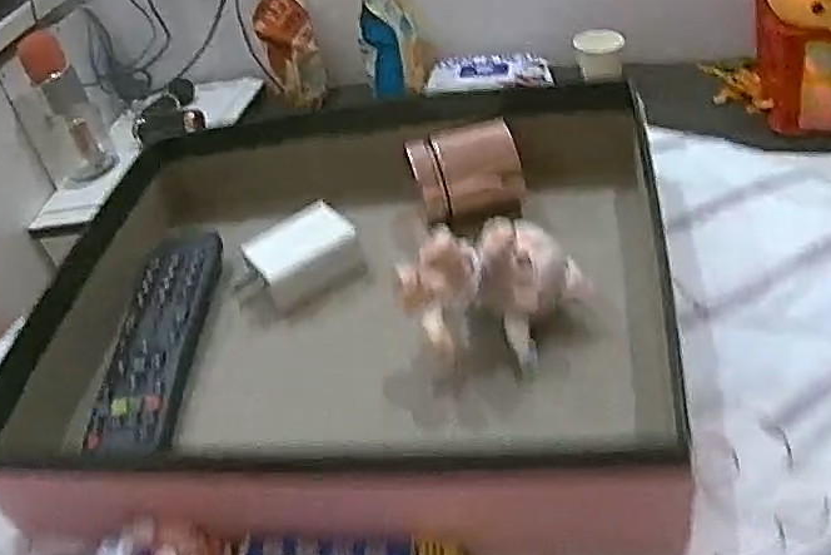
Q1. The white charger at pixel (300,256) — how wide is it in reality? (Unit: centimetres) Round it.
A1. Approx. 5 cm

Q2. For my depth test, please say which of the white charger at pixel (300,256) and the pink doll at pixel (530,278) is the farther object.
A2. The white charger

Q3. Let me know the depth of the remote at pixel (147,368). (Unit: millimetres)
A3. Approx. 345 mm

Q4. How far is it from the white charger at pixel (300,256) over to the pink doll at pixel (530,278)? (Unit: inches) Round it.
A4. Approx. 5 in

